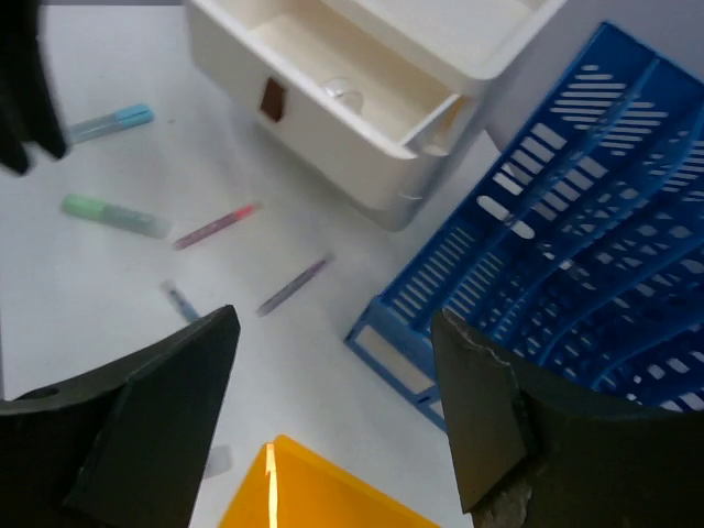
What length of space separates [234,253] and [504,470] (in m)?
0.461

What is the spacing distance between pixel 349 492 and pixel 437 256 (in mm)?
287

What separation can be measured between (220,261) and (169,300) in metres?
0.071

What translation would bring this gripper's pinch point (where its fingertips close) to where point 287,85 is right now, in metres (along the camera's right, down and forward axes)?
(-0.053, -0.187, 0.246)

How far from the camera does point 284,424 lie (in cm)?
43.5

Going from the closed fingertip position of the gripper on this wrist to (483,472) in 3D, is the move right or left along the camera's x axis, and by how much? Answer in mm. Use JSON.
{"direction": "right", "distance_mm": 36}

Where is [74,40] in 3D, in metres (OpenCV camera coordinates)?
(-0.394, -0.326, 0.603)

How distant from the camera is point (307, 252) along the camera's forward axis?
0.530m

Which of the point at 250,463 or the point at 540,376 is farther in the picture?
the point at 250,463

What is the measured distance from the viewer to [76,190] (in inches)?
19.72

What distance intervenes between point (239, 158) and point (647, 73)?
45.3 centimetres

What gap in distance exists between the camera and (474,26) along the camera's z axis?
0.415 meters

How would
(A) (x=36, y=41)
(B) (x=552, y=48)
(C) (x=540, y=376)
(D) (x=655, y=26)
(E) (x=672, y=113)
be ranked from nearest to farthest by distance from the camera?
(C) (x=540, y=376)
(A) (x=36, y=41)
(E) (x=672, y=113)
(D) (x=655, y=26)
(B) (x=552, y=48)

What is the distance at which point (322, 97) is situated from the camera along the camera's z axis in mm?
384

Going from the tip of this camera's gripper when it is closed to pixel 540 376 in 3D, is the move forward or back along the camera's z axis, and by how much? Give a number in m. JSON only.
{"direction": "back", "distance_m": 0.062}

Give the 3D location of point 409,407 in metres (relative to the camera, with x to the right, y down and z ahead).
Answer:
(0.063, 0.150, 0.471)

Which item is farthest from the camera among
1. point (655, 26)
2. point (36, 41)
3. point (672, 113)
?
point (655, 26)

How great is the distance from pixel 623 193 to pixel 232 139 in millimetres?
467

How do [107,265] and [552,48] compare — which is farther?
[552,48]

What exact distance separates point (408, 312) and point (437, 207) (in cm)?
18.1

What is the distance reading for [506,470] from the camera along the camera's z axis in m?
0.082

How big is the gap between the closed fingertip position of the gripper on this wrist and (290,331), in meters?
0.340

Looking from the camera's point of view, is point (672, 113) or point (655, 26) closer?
point (672, 113)

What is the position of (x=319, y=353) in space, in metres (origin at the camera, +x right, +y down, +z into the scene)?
(-0.036, 0.092, 0.476)

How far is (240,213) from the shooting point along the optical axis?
1.745 feet

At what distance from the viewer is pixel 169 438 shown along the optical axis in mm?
97

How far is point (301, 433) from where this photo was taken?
1.426 feet
